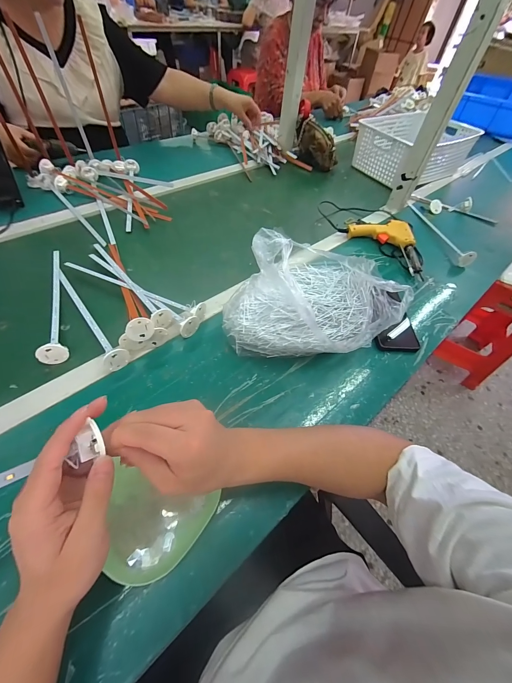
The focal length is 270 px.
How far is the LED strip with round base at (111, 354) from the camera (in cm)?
46.0
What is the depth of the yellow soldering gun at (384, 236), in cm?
64.3
